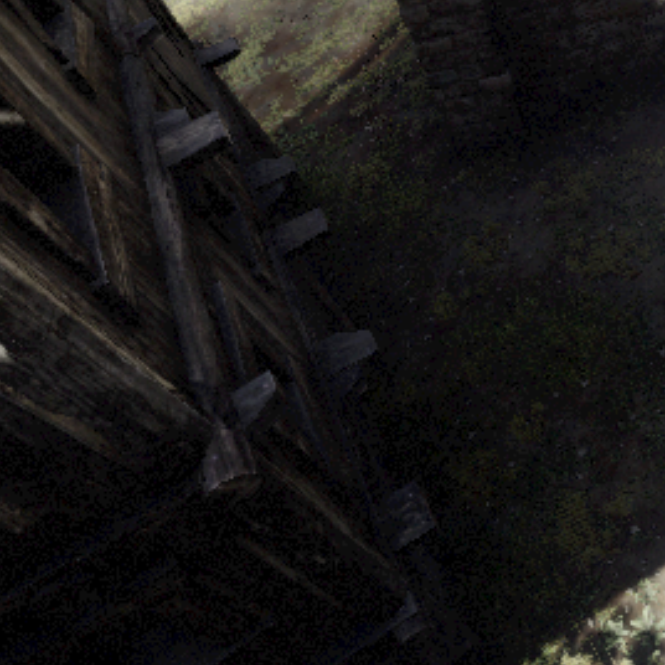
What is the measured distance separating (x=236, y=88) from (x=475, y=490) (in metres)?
13.5

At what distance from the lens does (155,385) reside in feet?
14.5

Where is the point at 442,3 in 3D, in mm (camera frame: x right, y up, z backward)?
(1638, 5013, -11382)

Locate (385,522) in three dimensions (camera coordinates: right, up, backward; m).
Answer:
(0.51, -1.50, -7.19)

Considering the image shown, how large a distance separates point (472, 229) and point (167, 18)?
582 cm

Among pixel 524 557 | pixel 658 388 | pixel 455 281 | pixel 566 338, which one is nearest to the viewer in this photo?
pixel 524 557

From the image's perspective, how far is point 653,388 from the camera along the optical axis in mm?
9443

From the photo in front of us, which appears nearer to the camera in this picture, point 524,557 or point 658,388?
point 524,557

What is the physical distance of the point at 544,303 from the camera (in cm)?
1149

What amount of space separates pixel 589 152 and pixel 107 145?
905cm

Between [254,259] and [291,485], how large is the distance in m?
3.20

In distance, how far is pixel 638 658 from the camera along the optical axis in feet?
25.7

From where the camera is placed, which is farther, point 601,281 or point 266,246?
point 601,281

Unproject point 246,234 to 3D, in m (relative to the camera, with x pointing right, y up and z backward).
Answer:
(-0.83, 1.05, -8.44)

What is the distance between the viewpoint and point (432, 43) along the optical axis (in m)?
12.0

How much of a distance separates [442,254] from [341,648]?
7.39 metres

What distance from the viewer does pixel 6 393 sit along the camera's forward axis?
400cm

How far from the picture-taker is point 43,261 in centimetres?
416

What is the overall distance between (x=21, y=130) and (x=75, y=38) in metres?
1.96

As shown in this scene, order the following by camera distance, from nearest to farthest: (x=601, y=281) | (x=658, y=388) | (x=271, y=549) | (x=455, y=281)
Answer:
(x=271, y=549) < (x=658, y=388) < (x=601, y=281) < (x=455, y=281)

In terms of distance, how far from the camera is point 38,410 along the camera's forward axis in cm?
413

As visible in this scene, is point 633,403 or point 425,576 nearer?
point 425,576

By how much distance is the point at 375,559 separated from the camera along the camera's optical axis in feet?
21.2
